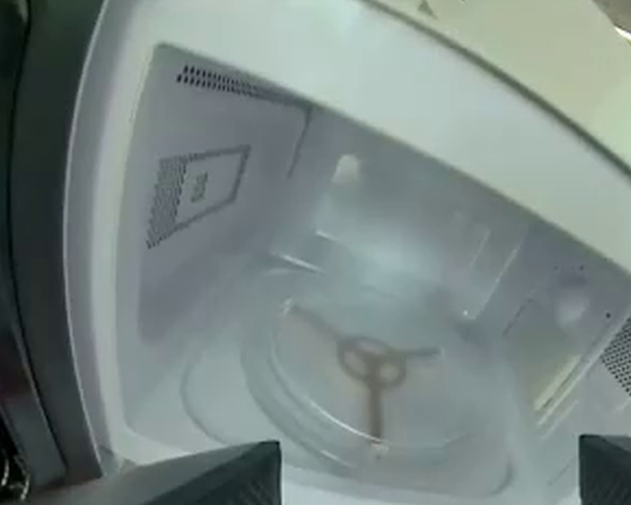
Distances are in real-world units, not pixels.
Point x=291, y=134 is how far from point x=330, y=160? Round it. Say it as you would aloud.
Five centimetres
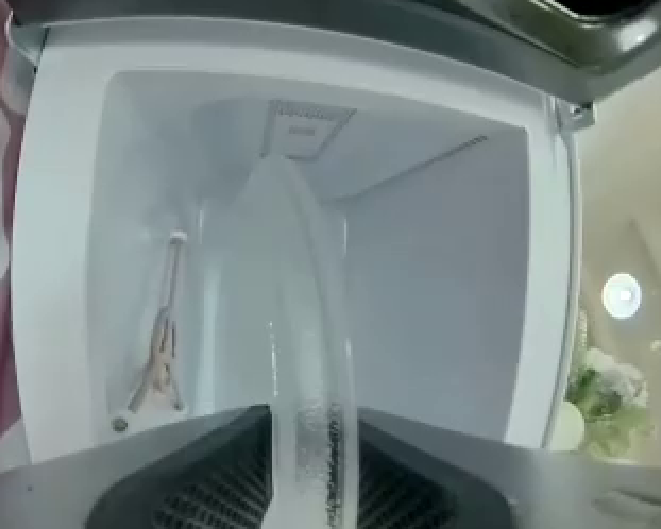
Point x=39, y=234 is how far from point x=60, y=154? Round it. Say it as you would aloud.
Three centimetres
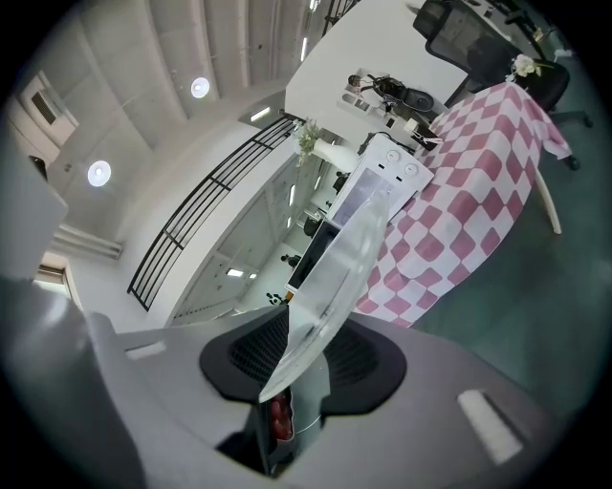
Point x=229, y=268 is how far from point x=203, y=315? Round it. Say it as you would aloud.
One hundred seventy-nine centimetres
